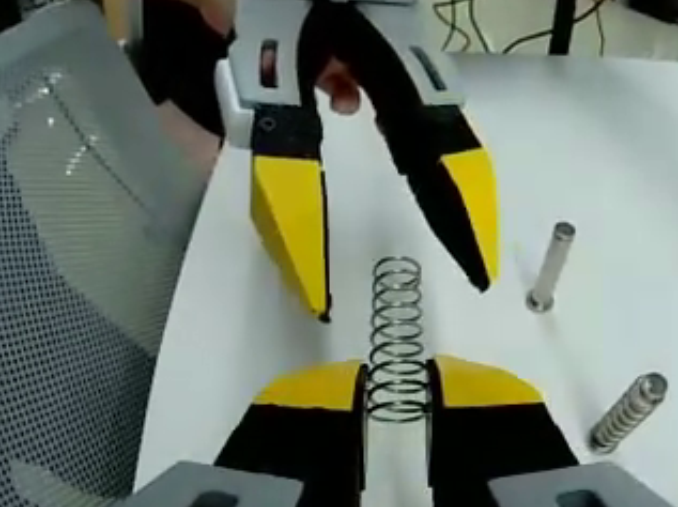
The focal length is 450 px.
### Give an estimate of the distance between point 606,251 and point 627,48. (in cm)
About 373 centimeters apart.

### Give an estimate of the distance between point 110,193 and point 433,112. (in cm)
About 21 centimeters apart.

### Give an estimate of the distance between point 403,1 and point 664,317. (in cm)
About 23 centimeters apart.

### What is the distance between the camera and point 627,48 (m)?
It's 2.86 meters away.

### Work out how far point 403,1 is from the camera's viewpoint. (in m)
I'd estimate 0.17 meters.

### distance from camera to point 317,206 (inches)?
Looks like 5 inches.

